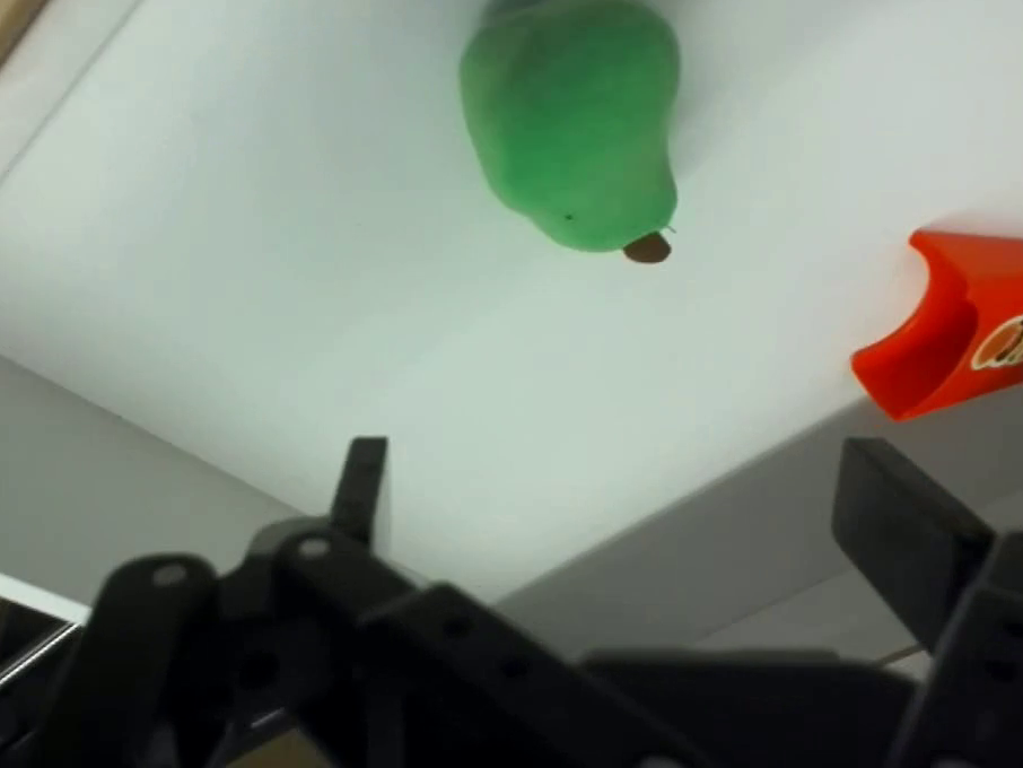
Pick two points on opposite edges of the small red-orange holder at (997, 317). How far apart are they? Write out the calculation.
True span ~ 7.6 cm
Edge pixels: (927, 414), (1013, 238)
Span in pixels = sqrt((1013 - 927)**2 + (414 - 238)**2) = 196 px
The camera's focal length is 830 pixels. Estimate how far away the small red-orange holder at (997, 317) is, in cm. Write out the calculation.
Distance from the camera = focal length * true span / span in pixels = 830 * 7.6 / 196 = 32.2 cm
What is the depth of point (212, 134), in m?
0.279
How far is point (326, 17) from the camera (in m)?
0.254
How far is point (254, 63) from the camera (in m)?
0.263
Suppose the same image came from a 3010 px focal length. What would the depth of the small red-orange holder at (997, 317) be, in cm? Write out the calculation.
Distance from the camera = focal length * true span / span in pixels = 3010 * 7.6 / 196 = 116.7 cm
